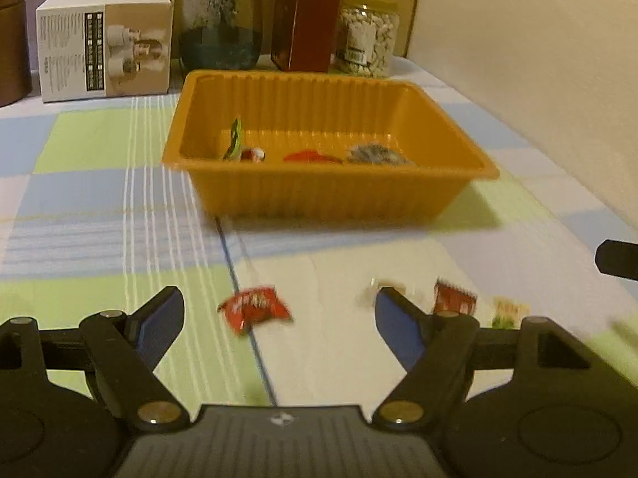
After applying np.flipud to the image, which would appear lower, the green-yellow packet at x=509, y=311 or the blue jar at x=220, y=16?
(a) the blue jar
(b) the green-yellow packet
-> (a)
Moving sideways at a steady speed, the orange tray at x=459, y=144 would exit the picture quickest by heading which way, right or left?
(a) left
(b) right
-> (b)
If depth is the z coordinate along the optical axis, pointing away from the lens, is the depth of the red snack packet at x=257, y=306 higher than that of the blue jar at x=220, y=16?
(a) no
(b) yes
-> (a)
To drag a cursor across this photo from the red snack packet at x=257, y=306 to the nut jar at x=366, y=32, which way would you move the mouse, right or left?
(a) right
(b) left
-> (a)
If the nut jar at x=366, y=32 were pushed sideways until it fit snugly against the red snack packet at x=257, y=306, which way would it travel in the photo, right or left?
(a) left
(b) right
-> (a)
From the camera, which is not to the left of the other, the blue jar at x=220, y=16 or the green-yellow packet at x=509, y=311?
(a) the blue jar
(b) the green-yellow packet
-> (b)
